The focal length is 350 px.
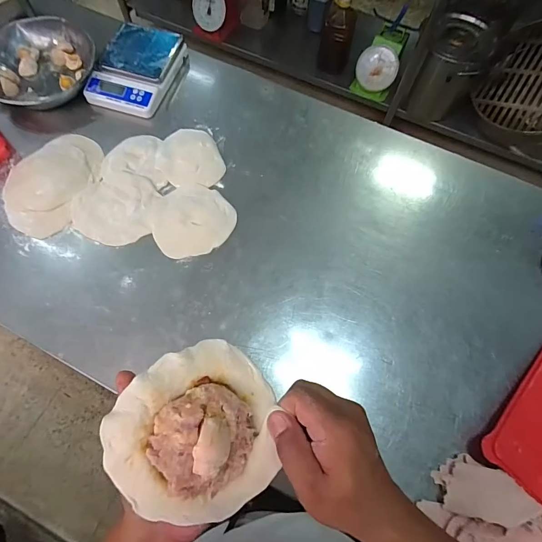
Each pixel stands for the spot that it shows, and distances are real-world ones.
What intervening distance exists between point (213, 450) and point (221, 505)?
0.202 feet

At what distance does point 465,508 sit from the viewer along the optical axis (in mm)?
477

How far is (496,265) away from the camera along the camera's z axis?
2.060 ft

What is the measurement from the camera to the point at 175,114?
0.75m

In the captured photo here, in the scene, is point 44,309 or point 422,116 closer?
point 44,309

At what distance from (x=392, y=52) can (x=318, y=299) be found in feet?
4.91

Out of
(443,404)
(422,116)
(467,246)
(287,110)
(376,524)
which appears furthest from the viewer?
(422,116)

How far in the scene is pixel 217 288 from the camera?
608 mm

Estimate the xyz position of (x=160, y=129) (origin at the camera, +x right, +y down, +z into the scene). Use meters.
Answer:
(-0.232, -0.298, 0.732)

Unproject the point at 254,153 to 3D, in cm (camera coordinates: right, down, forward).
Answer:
(-3.4, -24.3, 71.9)

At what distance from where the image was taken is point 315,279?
61.2 cm

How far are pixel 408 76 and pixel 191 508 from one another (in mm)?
1773

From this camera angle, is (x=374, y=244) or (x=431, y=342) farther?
(x=374, y=244)

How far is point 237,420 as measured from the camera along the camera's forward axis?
27.7cm

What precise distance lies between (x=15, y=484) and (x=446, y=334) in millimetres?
1611

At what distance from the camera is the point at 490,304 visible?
1.977ft

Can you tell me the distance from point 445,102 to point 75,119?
57.96 inches

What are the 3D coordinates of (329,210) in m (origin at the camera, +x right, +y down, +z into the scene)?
(0.113, -0.115, 0.665)

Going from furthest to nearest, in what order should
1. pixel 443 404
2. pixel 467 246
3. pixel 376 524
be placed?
pixel 467 246 → pixel 443 404 → pixel 376 524

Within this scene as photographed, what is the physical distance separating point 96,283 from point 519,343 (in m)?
0.72

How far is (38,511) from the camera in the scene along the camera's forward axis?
4.159ft

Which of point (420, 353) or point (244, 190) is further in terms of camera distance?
point (244, 190)

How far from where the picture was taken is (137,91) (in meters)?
0.73
